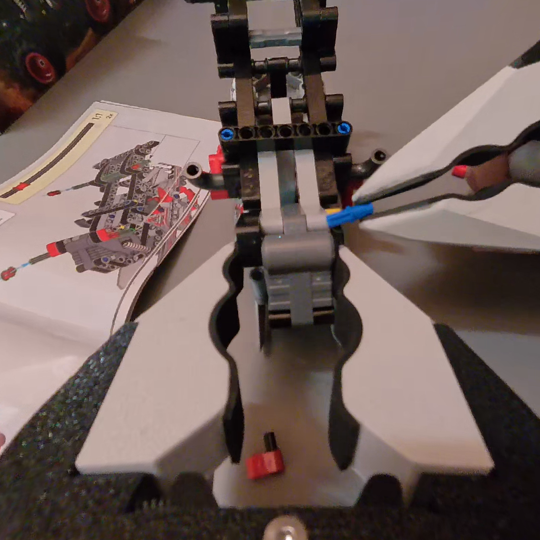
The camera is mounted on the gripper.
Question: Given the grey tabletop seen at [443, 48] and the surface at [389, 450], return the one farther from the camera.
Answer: grey tabletop seen at [443, 48]

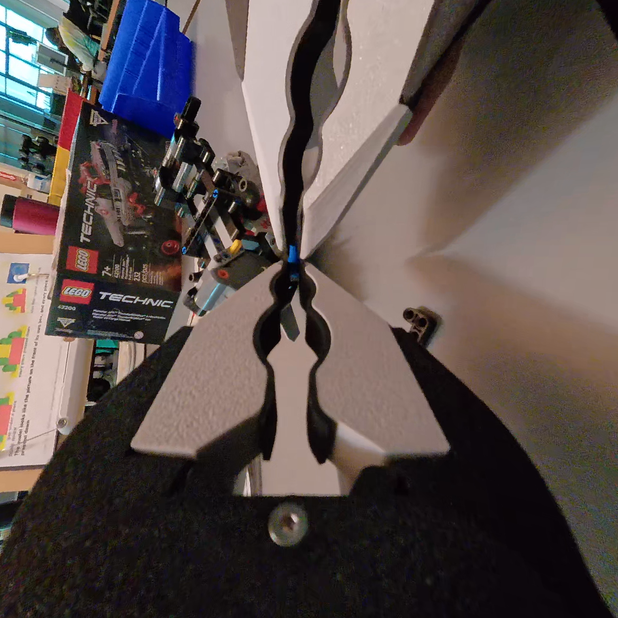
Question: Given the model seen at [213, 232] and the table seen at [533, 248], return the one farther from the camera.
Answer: model

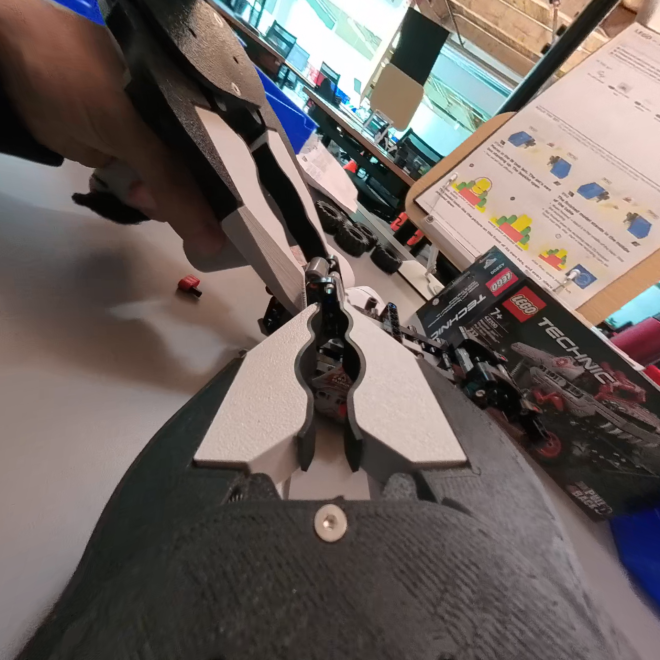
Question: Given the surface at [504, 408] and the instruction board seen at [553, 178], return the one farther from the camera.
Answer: instruction board seen at [553, 178]

